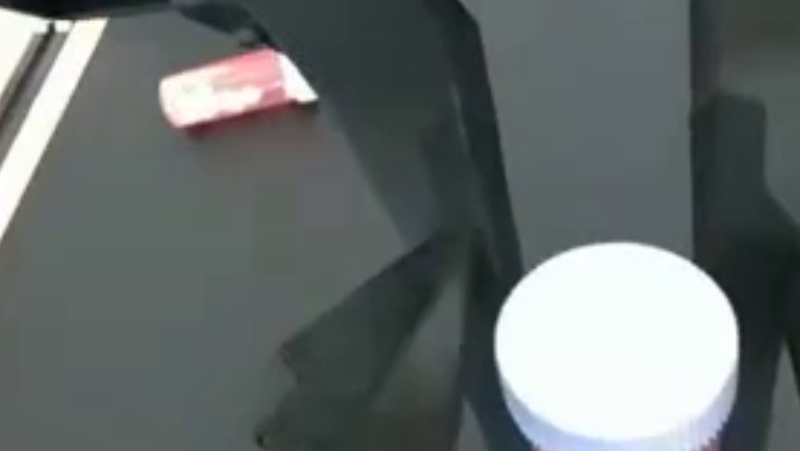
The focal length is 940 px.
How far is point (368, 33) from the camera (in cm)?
11.1
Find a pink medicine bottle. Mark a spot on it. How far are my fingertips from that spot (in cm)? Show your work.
Where the fingertips would meet: at (622, 266), depth: about 10.9 cm
Pink medicine bottle: at (616, 328), depth: about 10.4 cm
Ahead = object depth - fingertip depth = 10.4 - 10.9 = -0.5 cm
Right of the fingertips: about -0.1 cm
Down from the fingertips: about 0.6 cm
Distance = sqrt(ahead^2 + right^2 + down^2) = sqrt((-0.5)^2 + (-0.1)^2 + 0.6^2) = 0.8 cm
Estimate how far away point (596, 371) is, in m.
0.100
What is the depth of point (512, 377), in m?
0.102
